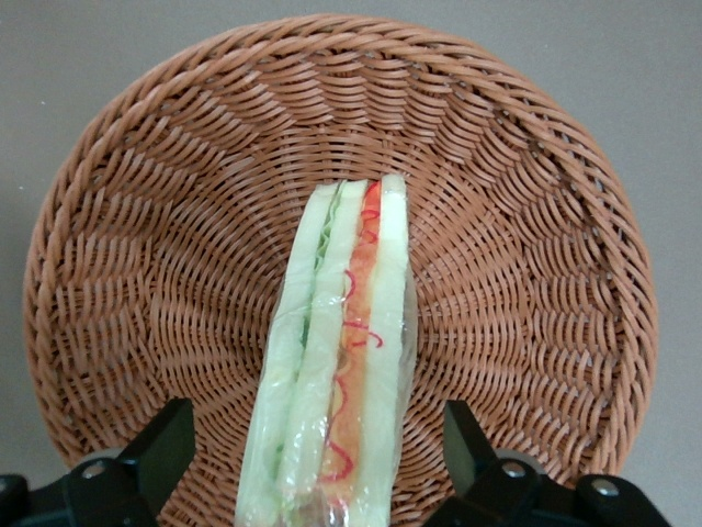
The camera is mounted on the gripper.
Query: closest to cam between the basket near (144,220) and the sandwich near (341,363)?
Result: sandwich
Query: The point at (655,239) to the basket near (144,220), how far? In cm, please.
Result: 28.0
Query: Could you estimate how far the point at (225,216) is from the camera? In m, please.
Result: 0.233
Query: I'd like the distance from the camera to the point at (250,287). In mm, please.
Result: 240
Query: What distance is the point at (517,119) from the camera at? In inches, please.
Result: 7.0
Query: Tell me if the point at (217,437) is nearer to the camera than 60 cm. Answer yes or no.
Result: yes
